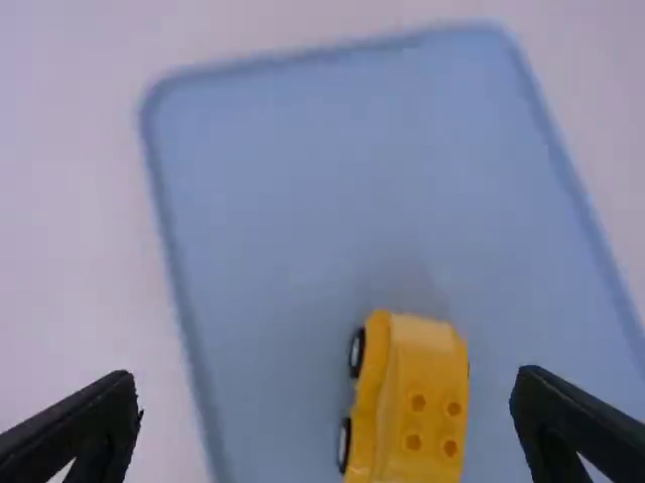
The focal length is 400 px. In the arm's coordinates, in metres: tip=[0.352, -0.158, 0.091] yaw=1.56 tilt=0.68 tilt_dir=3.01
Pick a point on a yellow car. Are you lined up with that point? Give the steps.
Yellow car: pixel (404, 430)
Spot straight below the gripper: (305, 358)
Gap right in the picture ≈ 0.036 m
Gap up in the picture ≈ -0.024 m
Picture right, in the arm's axes = (cos(yaw), sin(yaw)) = (cos(1.56), sin(1.56)) = (0.011, 1.000)
Picture up, in the arm's axes = (-sin(yaw), cos(yaw)) = (-1.000, 0.011)
Move = gap right * picture right + gap up * picture up = 0.036 * (0.011, 1.000) + (-0.024) * (-1.000, 0.011) = (0.024, 0.036) m
New position = tip + move = (0.352, -0.158) + (0.024, 0.036) = (0.376, -0.122) m
Distance to move = sqrt(0.024^2 + 0.036^2) = 0.043 m
Lined up (within 0.02 m)? 0.043 >= 0.02, so no
